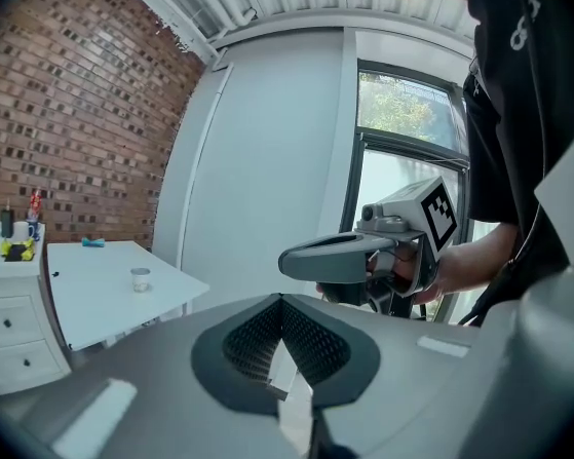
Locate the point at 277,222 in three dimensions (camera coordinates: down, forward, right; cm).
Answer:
(-3.8, 81.4, -4.9)

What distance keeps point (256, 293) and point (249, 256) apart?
0.713ft

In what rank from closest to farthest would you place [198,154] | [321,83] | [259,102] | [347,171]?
[347,171]
[321,83]
[259,102]
[198,154]

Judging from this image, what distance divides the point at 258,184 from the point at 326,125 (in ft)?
1.663

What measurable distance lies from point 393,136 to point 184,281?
4.754 feet

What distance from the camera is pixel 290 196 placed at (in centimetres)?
79.7

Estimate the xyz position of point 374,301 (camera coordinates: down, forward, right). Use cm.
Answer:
(7.6, 14.5, 9.2)

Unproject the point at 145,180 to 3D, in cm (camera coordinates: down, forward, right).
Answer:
(-36.9, 90.1, -109.4)

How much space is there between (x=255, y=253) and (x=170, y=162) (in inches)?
41.65

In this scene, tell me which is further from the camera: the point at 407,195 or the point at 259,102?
the point at 259,102

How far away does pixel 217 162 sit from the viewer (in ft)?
2.989

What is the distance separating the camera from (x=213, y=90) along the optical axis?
0.944 m

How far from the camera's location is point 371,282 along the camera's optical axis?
156 millimetres

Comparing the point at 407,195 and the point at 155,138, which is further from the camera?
the point at 155,138

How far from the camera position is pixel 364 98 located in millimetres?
831

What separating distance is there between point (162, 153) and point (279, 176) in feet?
3.431

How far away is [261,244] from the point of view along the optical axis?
83.7 centimetres

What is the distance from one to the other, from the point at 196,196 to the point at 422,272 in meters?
1.143

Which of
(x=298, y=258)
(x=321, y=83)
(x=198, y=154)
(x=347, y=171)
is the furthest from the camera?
(x=198, y=154)

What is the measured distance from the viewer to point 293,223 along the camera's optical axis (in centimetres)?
79.4

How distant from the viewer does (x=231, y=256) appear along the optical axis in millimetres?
882

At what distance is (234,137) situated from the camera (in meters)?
0.880

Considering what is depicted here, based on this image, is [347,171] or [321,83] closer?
[347,171]
